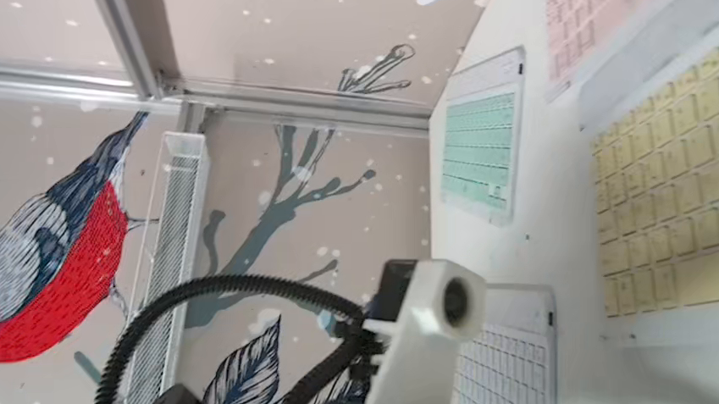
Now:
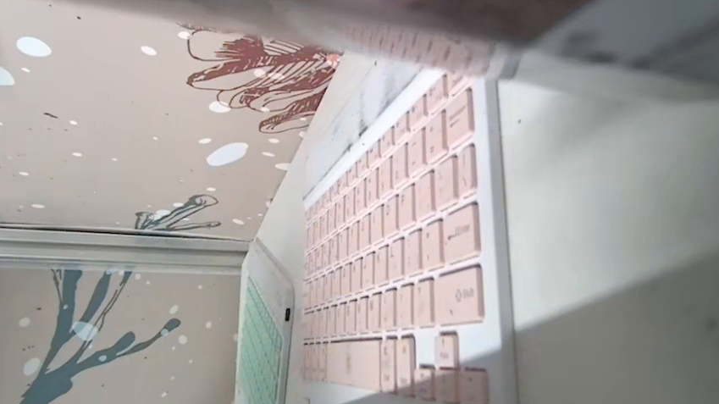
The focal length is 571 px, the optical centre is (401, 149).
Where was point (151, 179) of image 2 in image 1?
[364, 26]
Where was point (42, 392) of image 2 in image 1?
[273, 218]
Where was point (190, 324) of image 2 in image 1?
[383, 175]
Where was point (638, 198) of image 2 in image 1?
out of view
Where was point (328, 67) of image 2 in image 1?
out of view
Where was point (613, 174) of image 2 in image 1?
out of view
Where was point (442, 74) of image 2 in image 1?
out of view
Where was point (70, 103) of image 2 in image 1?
out of view
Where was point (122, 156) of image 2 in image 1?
out of view
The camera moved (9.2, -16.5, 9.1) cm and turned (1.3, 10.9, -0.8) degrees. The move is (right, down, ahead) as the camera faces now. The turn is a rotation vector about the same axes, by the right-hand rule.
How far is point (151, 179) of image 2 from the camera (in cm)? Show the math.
Same point in image 1: (364, 26)
Lens distortion: small, but non-square pixels can throw off triangulation
Estimated depth ≈ 62.4 cm
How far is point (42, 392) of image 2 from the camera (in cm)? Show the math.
Same point in image 1: (273, 218)
Lens distortion: small, but non-square pixels can throw off triangulation
Estimated depth ≈ 69.0 cm
